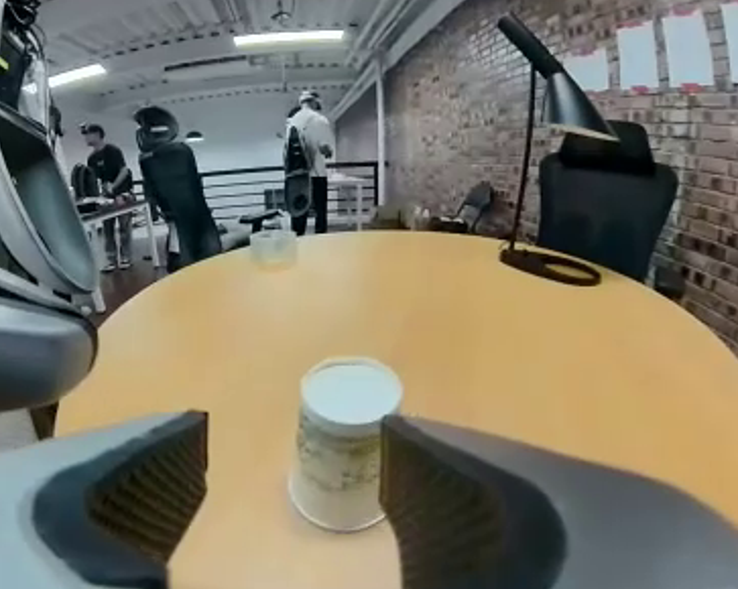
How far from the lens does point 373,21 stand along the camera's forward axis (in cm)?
271.3

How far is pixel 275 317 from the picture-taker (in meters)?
0.423

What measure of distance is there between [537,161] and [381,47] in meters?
3.271

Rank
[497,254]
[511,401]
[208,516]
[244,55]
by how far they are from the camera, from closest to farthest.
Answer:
[208,516] → [511,401] → [497,254] → [244,55]

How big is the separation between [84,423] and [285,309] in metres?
0.300

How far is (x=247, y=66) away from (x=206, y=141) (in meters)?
1.389

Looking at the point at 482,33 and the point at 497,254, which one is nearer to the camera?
the point at 497,254

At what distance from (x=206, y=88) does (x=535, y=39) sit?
5.107 m

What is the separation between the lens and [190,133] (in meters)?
3.976

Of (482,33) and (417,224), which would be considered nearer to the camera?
(482,33)

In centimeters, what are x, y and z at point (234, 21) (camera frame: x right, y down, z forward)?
(-146.3, -338.3, 267.5)

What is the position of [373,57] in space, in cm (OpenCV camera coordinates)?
(23.0, -348.5, 387.7)

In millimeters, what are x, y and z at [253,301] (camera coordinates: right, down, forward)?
(-185, 14, 470)

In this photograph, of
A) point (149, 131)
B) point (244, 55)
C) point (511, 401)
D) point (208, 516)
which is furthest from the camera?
point (244, 55)

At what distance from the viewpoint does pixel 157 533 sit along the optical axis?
6.2cm

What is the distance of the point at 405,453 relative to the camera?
8.5cm

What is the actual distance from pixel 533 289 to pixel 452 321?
219 mm

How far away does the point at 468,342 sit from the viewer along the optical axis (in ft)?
1.264

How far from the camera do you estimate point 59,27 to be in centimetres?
131.1

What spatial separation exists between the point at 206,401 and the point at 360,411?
0.186m

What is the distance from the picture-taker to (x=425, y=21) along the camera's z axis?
2.654m

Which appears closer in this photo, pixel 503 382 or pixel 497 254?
pixel 503 382

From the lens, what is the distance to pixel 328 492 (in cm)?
16.0
